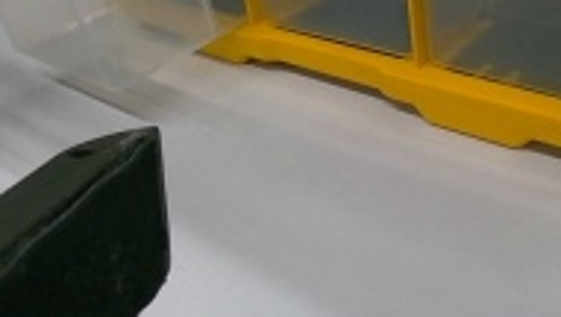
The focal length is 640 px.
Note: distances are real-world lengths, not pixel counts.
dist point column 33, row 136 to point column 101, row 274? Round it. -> 32 centimetres.
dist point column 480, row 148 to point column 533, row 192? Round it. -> 4 centimetres.
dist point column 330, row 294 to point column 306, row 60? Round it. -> 16 centimetres.
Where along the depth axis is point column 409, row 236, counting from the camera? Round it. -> 25 centimetres.
